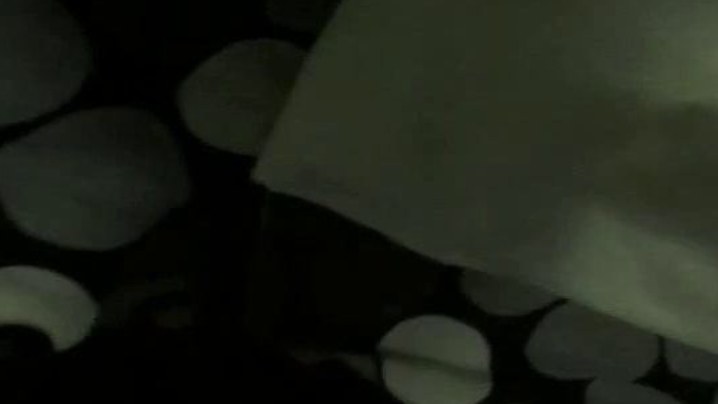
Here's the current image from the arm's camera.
In this photo, of the spot at (594, 403) and the spot at (56, 339), the more distant one is the spot at (594, 403).
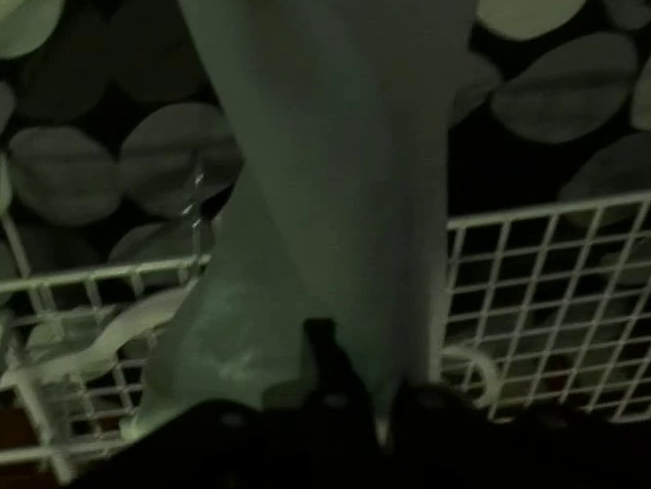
In this photo, of the spot at (554, 196) and the spot at (25, 217), the more distant one is the spot at (554, 196).
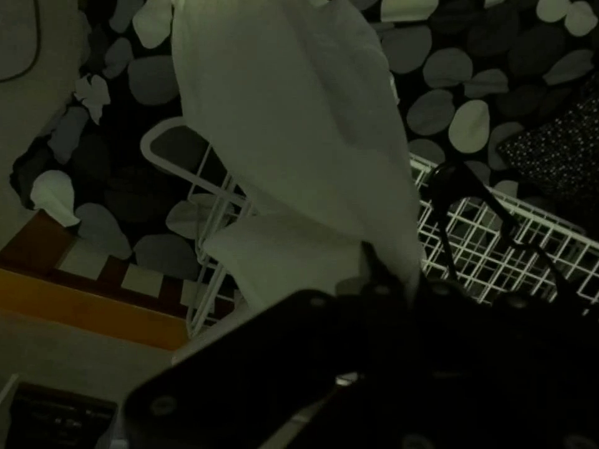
In this photo, of the spot at (62, 251) and the spot at (545, 224), the more distant one is the spot at (62, 251).
